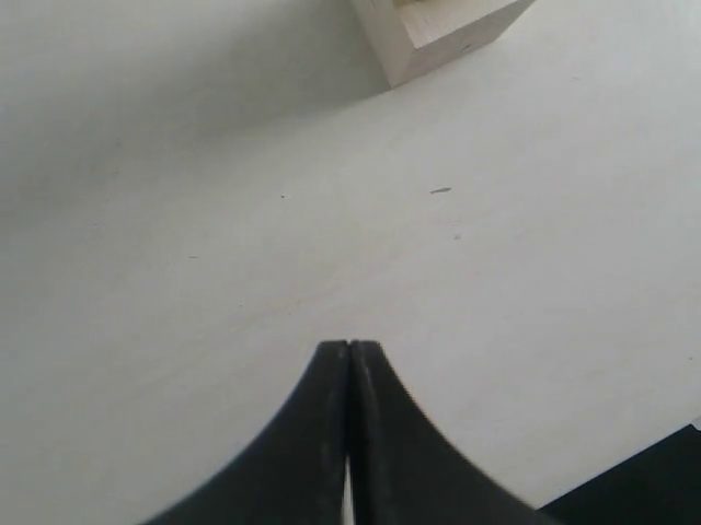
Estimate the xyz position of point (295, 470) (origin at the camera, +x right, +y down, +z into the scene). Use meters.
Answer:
(-0.007, 0.030, 0.069)

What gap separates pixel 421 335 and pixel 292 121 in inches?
6.37

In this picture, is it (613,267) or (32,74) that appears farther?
(613,267)

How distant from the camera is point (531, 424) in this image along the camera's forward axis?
359 mm

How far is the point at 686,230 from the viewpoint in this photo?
0.365 m

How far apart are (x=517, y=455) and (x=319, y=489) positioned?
13.18 inches

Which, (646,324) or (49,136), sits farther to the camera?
(646,324)

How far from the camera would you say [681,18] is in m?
0.364

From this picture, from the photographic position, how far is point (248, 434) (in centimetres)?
34.7

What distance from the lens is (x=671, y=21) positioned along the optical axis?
36.3 centimetres

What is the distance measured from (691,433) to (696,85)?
23.4 centimetres

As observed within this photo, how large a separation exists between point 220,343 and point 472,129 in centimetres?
21.4

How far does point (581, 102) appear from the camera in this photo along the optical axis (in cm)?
35.9

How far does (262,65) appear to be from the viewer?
0.345 m

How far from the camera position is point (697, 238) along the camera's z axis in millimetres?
365

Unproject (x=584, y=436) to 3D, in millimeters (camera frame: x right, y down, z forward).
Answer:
(156, 132, 361)

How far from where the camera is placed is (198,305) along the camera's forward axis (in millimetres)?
344

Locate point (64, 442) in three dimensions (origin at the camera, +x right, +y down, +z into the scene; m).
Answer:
(-0.177, 0.128, 0.340)

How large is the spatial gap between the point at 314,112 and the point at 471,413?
0.222 metres

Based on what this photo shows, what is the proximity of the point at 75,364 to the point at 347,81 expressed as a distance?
0.814ft
